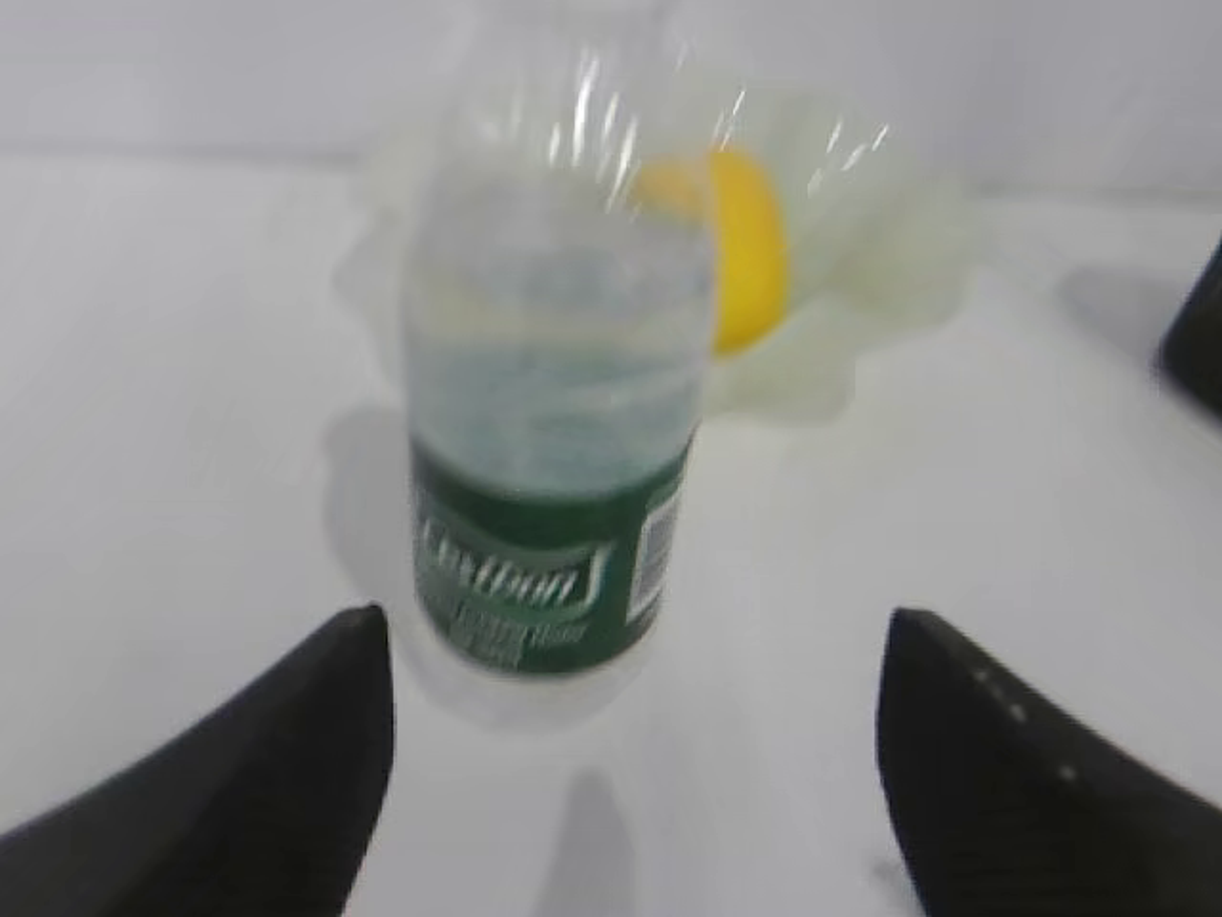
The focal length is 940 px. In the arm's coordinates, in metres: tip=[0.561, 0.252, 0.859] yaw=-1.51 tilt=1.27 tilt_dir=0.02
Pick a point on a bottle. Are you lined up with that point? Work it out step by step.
Bottle: pixel (537, 564)
Going straight down, the gripper lands: below the image
Gap right in the image ≈ -0.013 m
Gap up in the image ≈ 0.050 m
Image right, in the arm's axes = (cos(yaw), sin(yaw)) = (cos(-1.51), sin(-1.51)) = (0.061, -0.998)
Image up, in the arm's axes = (-sin(yaw), cos(yaw)) = (0.998, 0.061)
Move = gap right × image right + gap up × image up = -0.013 × (0.061, -0.998) + 0.050 × (0.998, 0.061) = (0.049, 0.016) m
Goal = tip + move = (0.561, 0.252) + (0.049, 0.016) = (0.610, 0.268) m
Distance to move = √(0.049² + 0.016²) = 0.052 m
Lined up (within 0.02 m)? 0.052 ≥ 0.02, so no
